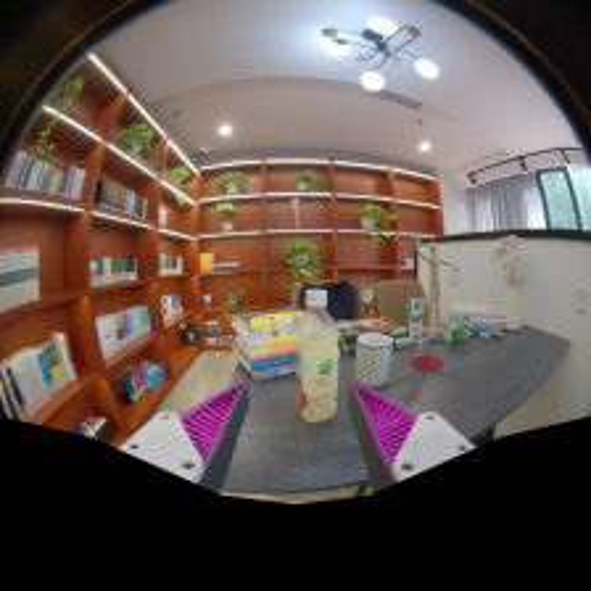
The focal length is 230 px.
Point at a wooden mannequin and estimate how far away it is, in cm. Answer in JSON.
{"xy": [434, 328], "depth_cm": 71.9}
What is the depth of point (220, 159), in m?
2.38
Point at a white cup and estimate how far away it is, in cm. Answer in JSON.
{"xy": [373, 352], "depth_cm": 43.0}
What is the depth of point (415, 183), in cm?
277.1
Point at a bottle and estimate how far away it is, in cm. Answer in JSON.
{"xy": [317, 333], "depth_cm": 31.7}
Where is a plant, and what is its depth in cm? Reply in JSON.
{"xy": [238, 180], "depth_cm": 236.7}
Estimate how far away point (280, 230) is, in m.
2.54
